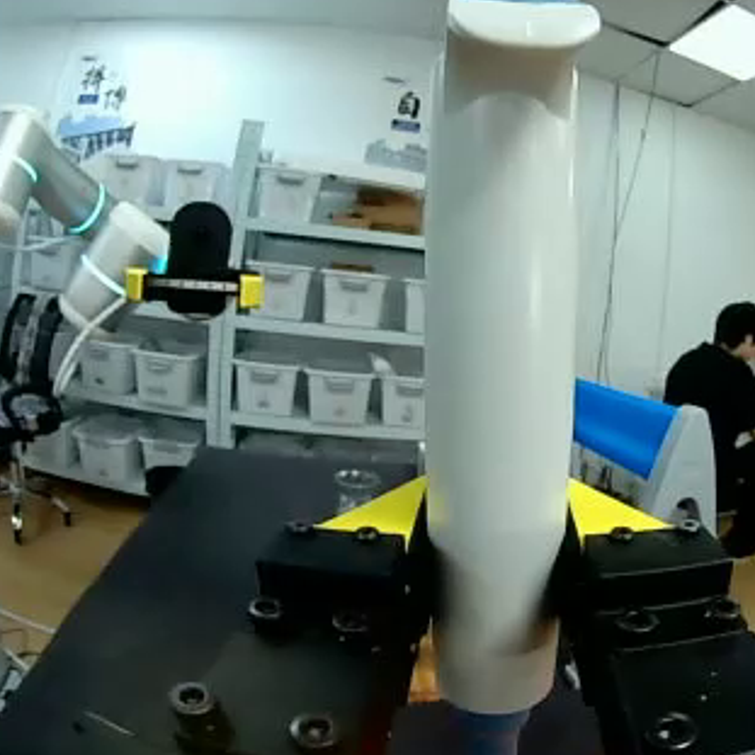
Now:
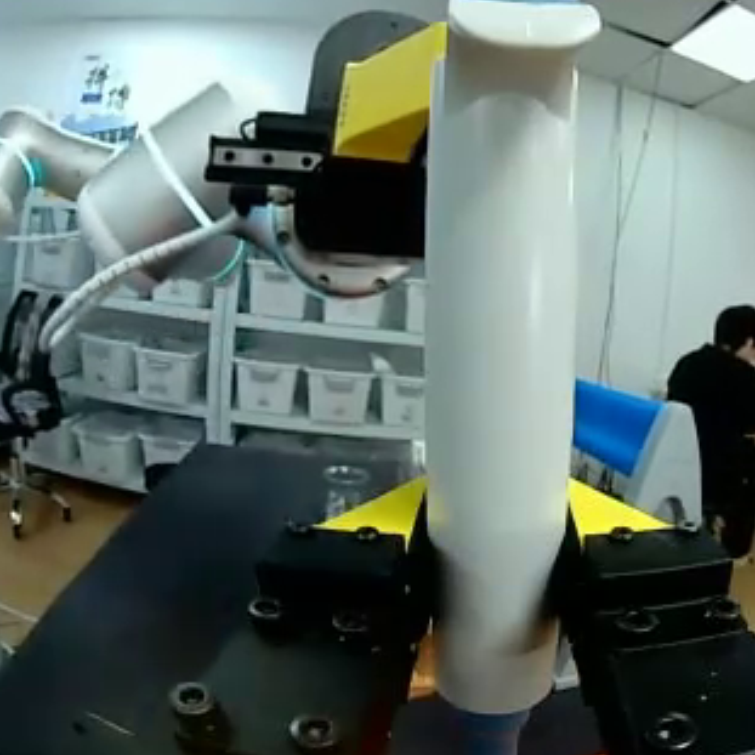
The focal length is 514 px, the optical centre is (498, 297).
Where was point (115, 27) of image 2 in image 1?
[111, 29]
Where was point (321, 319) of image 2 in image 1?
[321, 320]
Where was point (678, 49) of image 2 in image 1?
[676, 49]
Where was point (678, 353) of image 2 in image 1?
[677, 351]
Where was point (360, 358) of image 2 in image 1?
[360, 358]
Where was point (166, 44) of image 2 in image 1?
[162, 45]
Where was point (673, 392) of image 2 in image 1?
[673, 390]
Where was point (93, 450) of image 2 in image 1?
[93, 453]
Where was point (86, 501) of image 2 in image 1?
[86, 505]
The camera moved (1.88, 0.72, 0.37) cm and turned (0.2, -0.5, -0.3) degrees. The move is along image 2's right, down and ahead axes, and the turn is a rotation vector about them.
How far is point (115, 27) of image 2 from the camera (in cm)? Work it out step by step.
Match in image 1: (111, 29)
Lens distortion: too large to triangulate
Depth ≈ 216.1 cm
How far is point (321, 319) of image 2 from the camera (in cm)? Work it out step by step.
Match in image 1: (321, 320)
Lens distortion: too large to triangulate
Depth ≈ 215.6 cm
